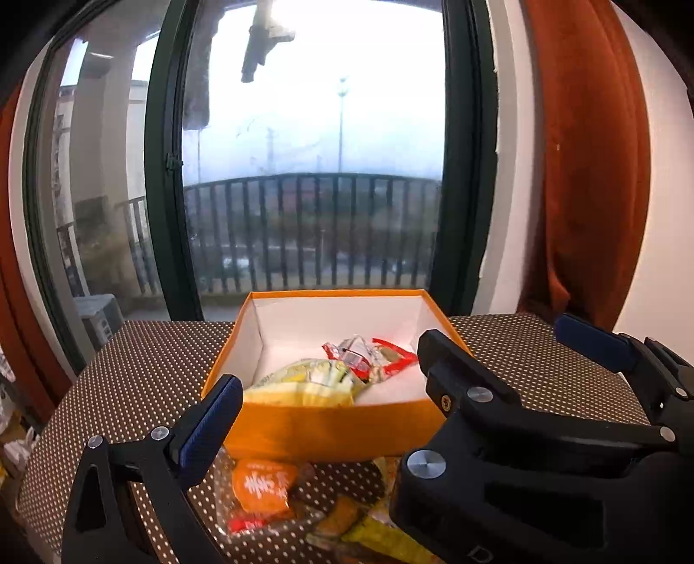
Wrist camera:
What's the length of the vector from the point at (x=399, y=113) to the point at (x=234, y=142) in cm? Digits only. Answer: 42
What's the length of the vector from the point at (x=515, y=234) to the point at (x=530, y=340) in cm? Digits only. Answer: 26
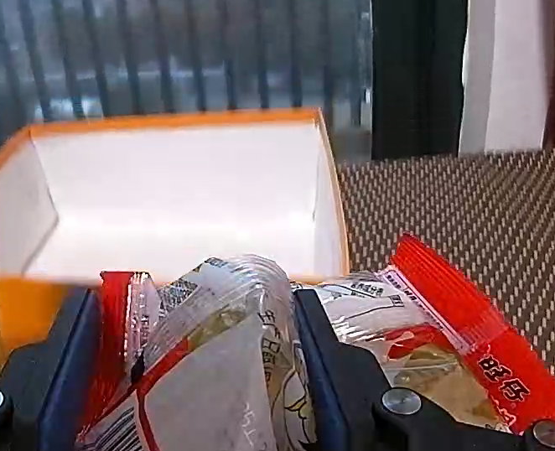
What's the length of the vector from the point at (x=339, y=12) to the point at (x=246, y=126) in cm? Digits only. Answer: 34
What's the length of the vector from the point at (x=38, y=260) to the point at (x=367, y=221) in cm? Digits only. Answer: 33
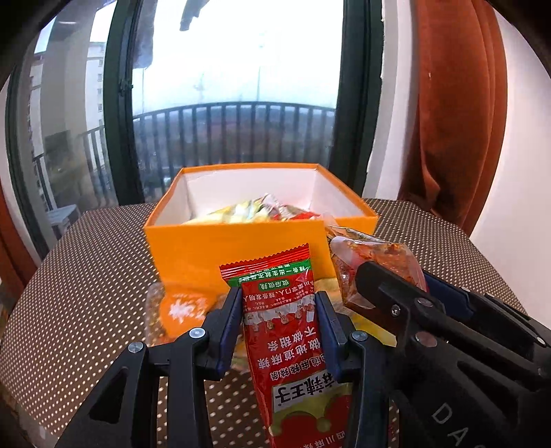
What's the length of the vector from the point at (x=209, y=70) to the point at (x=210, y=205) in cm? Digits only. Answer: 46
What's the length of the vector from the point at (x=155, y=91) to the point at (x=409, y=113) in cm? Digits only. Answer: 81
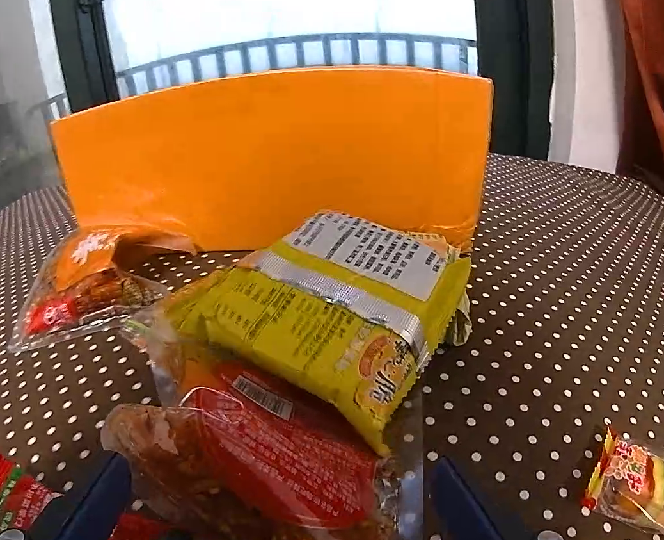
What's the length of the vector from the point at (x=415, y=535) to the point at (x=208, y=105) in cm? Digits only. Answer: 23
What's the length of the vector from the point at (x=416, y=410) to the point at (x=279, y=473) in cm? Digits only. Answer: 7
